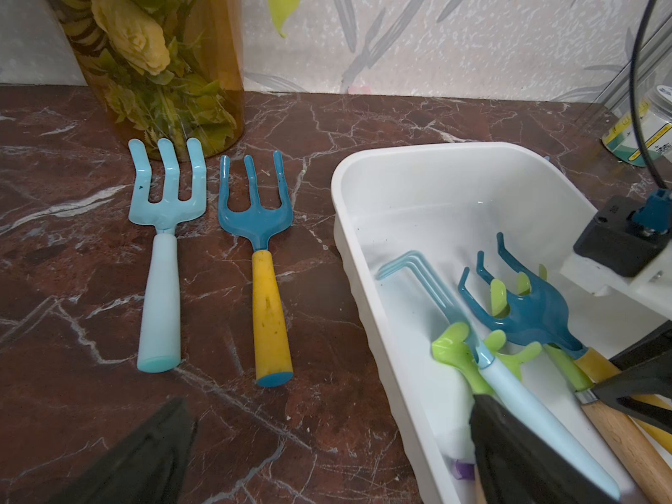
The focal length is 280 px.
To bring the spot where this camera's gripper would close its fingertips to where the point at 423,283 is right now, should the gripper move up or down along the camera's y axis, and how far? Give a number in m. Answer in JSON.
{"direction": "up", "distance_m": 0.023}

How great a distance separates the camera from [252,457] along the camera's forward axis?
18.0 cm

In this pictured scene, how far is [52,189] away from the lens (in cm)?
25.6

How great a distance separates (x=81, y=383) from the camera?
18.4cm

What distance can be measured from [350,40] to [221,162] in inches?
11.01

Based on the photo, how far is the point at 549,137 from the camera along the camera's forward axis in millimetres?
486

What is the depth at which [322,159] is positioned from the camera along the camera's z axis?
1.139 feet

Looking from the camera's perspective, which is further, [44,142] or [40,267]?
[44,142]

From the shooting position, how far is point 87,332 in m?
0.20

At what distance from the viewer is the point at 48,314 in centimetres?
20.1

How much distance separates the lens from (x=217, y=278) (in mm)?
240

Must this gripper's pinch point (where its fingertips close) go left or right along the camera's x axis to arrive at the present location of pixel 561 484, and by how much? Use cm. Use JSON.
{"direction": "right", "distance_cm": 4.9}

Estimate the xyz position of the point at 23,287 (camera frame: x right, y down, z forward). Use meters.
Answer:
(-0.237, 0.025, 0.208)

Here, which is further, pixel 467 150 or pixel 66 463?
pixel 467 150

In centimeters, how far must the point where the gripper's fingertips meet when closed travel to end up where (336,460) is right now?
12.3

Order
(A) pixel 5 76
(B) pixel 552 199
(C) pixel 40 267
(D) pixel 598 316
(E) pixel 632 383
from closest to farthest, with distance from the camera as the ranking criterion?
(E) pixel 632 383 < (C) pixel 40 267 < (D) pixel 598 316 < (B) pixel 552 199 < (A) pixel 5 76

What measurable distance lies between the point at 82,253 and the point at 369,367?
0.826ft

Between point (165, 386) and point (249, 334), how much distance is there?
63 mm

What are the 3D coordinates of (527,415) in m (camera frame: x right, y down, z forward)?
(0.133, 0.106, 0.199)

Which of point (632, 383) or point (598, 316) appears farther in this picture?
point (598, 316)

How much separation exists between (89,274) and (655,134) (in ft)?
2.46

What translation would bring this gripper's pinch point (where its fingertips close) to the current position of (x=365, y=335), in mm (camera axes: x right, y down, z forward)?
(27, 16, 143)

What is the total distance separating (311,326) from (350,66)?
0.40 meters

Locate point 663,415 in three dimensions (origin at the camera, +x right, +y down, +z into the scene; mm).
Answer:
(216, 101, 192)

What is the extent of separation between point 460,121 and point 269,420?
0.47 meters

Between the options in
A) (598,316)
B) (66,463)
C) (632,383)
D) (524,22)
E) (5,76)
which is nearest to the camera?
(66,463)

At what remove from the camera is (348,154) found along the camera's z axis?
362 millimetres
